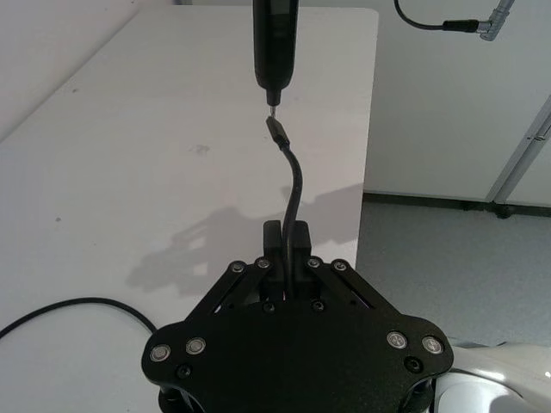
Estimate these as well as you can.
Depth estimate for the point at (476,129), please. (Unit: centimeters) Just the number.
99.4
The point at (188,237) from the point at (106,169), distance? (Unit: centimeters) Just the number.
15.7
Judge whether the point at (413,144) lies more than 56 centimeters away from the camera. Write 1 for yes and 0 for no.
1
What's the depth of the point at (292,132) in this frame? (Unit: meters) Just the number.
0.471
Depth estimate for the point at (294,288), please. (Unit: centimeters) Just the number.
15.1
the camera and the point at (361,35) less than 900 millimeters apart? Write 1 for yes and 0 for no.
1
